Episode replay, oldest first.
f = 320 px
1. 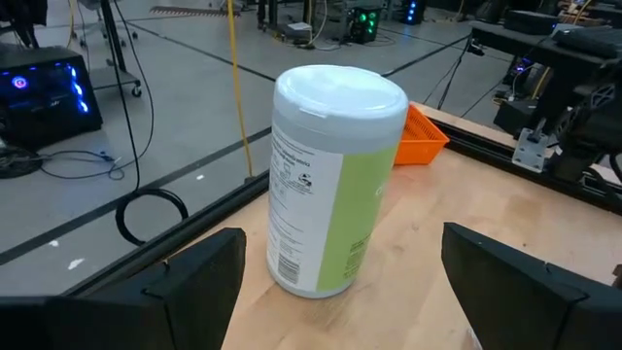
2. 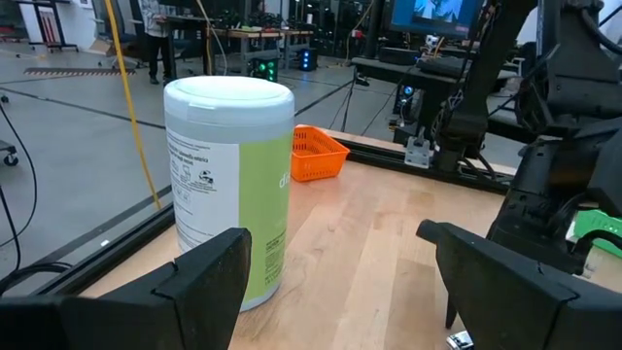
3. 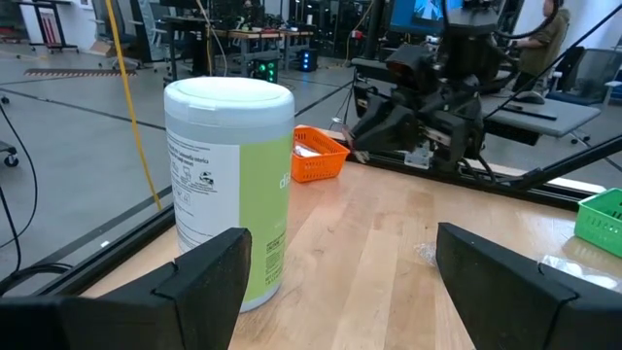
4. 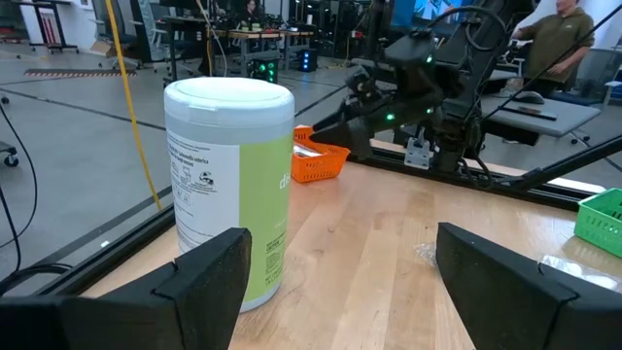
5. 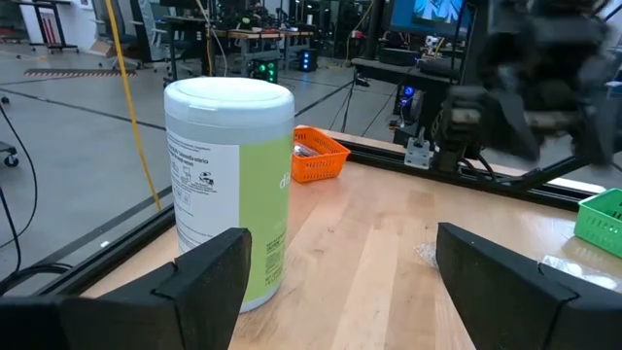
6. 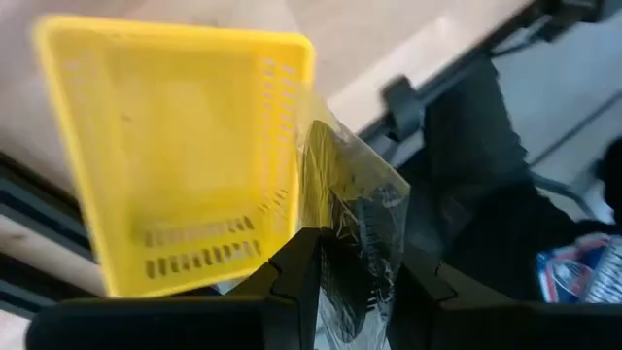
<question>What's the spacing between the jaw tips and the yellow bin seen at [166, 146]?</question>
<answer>~16.1 cm</answer>
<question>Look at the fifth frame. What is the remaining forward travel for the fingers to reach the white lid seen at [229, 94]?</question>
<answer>~15.3 cm</answer>
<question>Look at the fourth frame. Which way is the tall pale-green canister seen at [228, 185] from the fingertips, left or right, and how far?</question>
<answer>7.7 cm left</answer>
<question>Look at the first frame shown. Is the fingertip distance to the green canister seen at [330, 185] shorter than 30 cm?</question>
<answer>Yep</answer>
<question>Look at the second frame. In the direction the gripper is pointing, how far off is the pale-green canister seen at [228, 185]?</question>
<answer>~13.3 cm</answer>
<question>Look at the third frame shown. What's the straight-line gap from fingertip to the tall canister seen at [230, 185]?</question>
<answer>~15.7 cm</answer>
